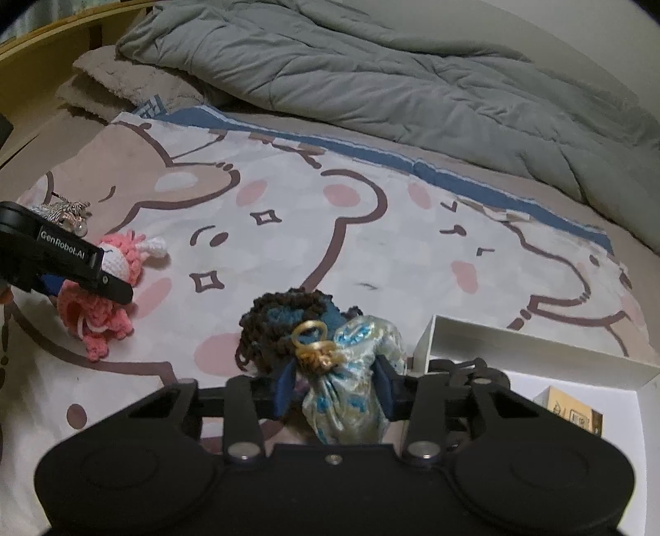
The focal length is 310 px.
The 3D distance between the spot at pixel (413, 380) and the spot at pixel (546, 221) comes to 456 millimeters.
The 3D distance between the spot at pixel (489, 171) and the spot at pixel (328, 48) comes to 455 millimeters.
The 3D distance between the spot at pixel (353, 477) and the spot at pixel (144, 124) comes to 583 millimeters.
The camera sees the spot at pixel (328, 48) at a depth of 551 millimeters.
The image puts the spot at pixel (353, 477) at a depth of 49 millimeters.
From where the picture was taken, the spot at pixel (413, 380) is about 96 millimeters away.
